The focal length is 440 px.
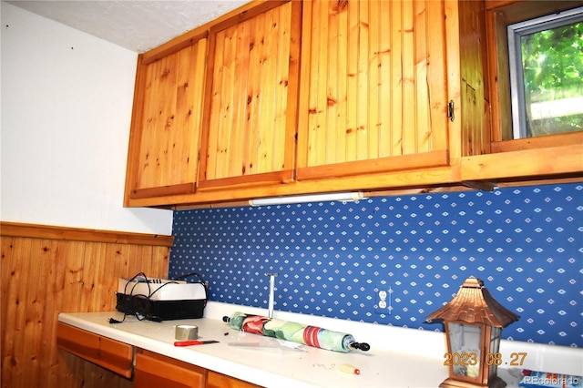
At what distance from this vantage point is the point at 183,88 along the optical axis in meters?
2.42

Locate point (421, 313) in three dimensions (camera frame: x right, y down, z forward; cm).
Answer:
(51, 47, 171)

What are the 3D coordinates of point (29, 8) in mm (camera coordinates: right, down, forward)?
(-1373, -972, 2287)

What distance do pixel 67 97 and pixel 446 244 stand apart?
2.14m

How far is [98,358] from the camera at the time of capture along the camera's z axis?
2.01m

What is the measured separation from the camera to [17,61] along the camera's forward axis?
2264 mm

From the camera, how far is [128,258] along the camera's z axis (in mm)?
2623

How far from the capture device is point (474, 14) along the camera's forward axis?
5.07ft

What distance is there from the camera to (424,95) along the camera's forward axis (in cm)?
145

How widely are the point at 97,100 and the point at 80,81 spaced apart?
5.3 inches

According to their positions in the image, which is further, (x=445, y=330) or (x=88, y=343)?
(x=88, y=343)

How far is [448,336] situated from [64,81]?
7.65ft

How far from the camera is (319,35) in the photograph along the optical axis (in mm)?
1808

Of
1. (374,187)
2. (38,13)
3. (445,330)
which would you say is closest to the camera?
(445,330)

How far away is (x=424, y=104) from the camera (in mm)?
1452

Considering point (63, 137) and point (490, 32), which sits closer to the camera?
point (490, 32)

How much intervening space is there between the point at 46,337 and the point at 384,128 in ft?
6.66

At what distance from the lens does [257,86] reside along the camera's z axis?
202 cm

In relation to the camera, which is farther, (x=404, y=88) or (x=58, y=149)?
(x=58, y=149)

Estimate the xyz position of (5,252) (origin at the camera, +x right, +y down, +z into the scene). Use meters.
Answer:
(-1.42, 0.29, 2.17)

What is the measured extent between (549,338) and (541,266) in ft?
0.77

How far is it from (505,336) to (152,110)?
2.16 metres

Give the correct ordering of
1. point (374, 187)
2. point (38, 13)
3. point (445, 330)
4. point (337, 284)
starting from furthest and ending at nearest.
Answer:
point (38, 13), point (337, 284), point (374, 187), point (445, 330)
